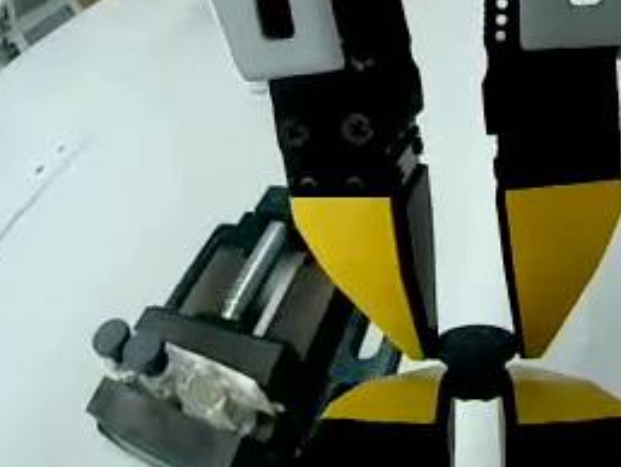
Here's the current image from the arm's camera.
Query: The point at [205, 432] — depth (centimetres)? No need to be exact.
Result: about 17cm
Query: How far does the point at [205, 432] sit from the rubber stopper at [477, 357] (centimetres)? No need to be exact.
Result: about 11cm
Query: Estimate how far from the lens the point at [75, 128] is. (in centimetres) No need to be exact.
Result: about 54cm
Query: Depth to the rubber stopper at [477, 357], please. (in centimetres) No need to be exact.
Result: about 11cm
